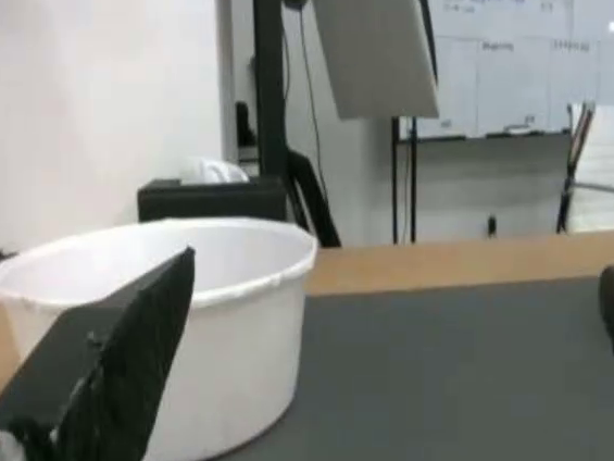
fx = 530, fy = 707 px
**Depth to the spot at pixel <484, 353>, please. Report lengths in millimeters. Answer in JSON.**
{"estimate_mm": 472}

**how far is it the spot at pixel <371, 372> to the spot at pixel <282, 263>
Report lengths in millimeters. Answer in JSON.**
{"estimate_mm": 105}

**how much further back is the spot at pixel <440, 321> compared to the dark mat at <441, 401>
Report lengths in millimeters. Answer in JSON.**
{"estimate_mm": 149}

**Estimate how far from the lens the spot at pixel <282, 263> is. Report lengths in millimeters. Answer in JSON.**
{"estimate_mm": 458}

